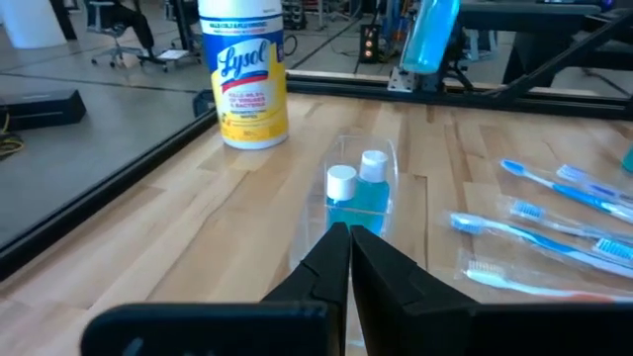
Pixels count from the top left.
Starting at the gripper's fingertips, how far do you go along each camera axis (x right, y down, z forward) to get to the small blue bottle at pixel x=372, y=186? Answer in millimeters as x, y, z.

(30, -15, 134)

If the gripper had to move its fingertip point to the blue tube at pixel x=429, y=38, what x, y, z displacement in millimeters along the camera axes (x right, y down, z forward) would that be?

(141, -214, 325)

